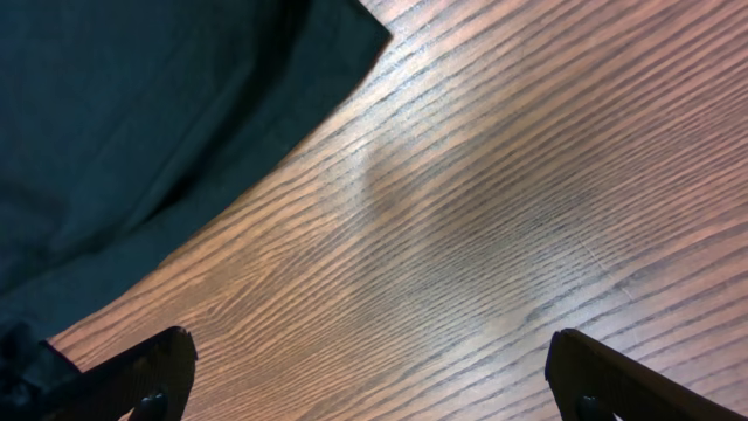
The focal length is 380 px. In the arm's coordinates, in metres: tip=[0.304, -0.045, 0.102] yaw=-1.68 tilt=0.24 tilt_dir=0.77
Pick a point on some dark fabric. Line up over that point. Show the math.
Dark fabric: pixel (165, 92)
Spot straight below the gripper: (410, 217)
Offset right in the image: about -0.142 m
Offset up in the image: about 0.064 m
Image right, in the arm's axes = (cos(yaw), sin(yaw)) = (cos(-1.68), sin(-1.68)) = (-0.109, -0.994)
Image up, in the arm's axes = (-sin(yaw), cos(yaw)) = (0.994, -0.109)
Move = offset right * image right + offset up * image up = -0.142 * (-0.109, -0.994) + 0.064 * (0.994, -0.109) = (0.079, 0.134) m
New position = tip + move = (0.304, -0.045) + (0.079, 0.134) = (0.383, 0.089) m
Length of the move = sqrt(0.079^2 + 0.134^2) = 0.156 m
Already lined up (within 0.02 m)? 0.156 >= 0.02, so no
